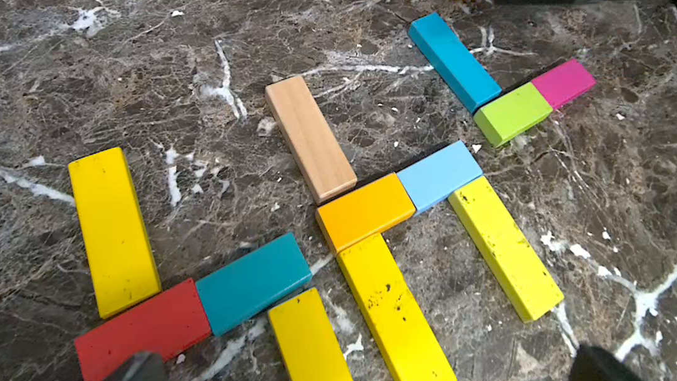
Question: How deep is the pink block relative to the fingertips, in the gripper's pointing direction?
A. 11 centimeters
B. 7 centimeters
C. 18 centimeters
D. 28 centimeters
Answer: D.

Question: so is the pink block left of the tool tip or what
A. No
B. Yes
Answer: A.

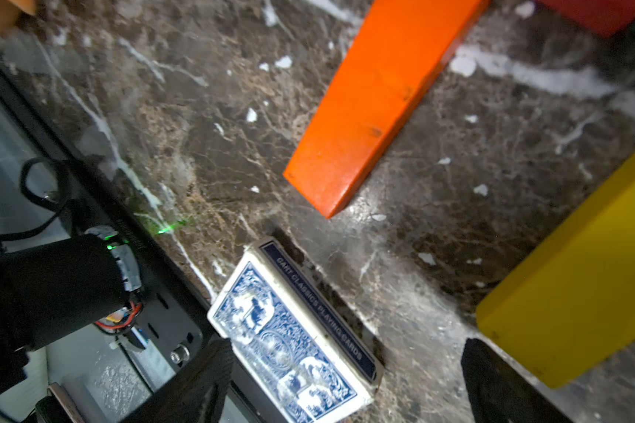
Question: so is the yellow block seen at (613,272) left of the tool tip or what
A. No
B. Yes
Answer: A.

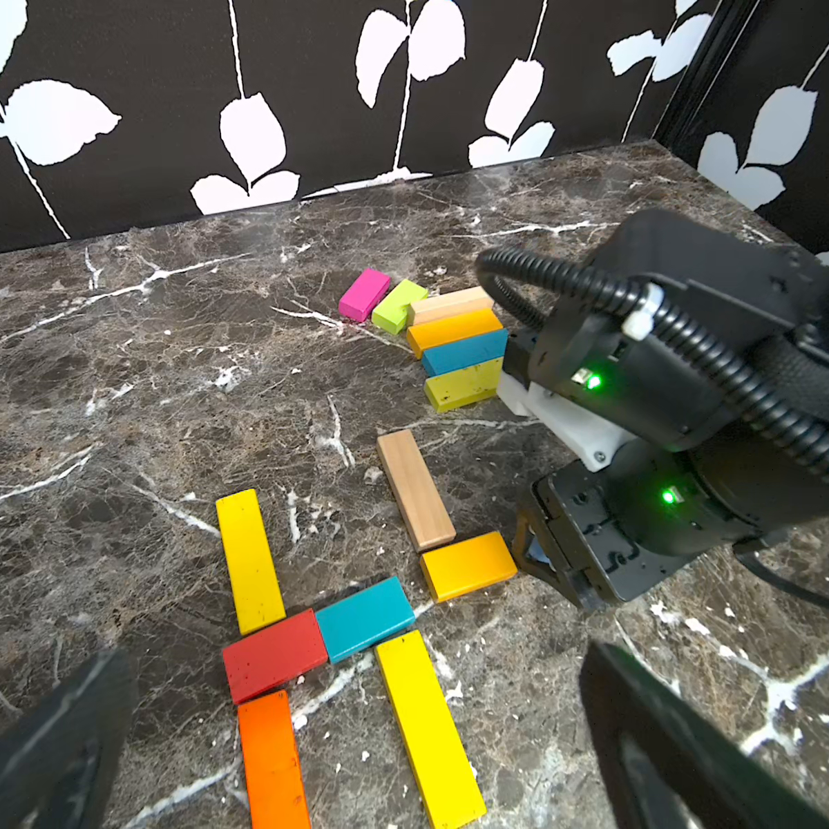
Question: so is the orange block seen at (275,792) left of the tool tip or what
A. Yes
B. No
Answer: A.

